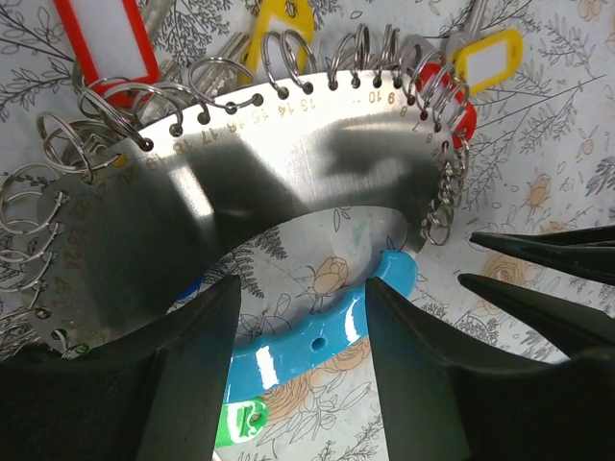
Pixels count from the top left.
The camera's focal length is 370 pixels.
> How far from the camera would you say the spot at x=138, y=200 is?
12.2 cm
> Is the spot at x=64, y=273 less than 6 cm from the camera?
nope
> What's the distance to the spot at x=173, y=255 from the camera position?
13.3 cm
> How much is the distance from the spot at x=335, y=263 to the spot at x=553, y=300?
9.8 cm
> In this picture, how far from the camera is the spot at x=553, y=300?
16.3 cm
